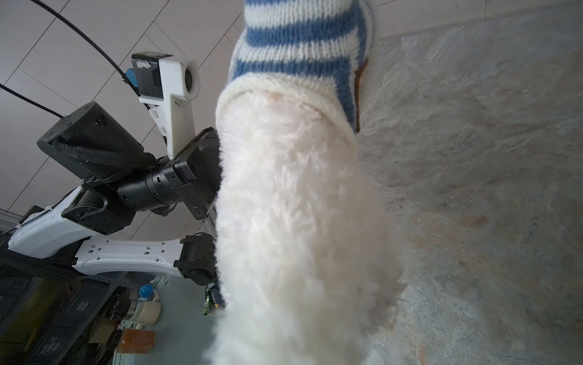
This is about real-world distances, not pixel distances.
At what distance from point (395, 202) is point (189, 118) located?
0.35 meters

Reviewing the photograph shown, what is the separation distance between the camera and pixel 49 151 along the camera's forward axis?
0.675 feet

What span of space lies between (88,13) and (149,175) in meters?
0.52

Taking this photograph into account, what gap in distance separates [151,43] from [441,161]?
2.323 feet

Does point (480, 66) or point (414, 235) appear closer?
point (414, 235)

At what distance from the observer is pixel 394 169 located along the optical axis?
0.39 metres

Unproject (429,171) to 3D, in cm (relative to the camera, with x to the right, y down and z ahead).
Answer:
(25.7, -4.0, 35.2)

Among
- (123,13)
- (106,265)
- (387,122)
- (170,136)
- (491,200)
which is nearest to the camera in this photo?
(170,136)

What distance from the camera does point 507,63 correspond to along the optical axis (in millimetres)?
359

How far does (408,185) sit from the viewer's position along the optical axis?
0.36 meters

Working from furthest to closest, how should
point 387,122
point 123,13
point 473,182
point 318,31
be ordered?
point 123,13, point 387,122, point 473,182, point 318,31

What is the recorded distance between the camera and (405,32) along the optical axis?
583mm

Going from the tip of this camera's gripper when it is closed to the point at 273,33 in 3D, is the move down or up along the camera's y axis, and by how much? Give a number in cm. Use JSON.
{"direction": "up", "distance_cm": 11.5}

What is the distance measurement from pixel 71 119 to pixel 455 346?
1.560 ft

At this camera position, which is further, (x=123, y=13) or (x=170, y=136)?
(x=123, y=13)

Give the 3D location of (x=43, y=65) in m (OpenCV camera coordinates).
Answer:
(-0.533, -0.279, 0.461)

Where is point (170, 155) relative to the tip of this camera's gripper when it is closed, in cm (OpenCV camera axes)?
(-11.3, -9.0, 11.8)

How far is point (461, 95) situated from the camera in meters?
0.38

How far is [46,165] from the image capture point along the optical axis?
52.5cm

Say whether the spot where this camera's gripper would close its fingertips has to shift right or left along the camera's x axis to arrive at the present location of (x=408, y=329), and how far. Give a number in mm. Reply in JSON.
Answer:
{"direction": "right", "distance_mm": 173}

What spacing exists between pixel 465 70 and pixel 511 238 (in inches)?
12.78

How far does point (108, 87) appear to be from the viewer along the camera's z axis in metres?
0.53

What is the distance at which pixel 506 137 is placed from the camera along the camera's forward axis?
0.31 metres

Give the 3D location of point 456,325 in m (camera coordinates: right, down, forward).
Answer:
(0.214, 0.146, 0.248)

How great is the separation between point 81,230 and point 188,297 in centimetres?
41.1

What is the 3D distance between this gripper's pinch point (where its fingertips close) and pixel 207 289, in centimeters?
52.1

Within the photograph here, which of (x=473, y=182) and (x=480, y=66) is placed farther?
(x=480, y=66)
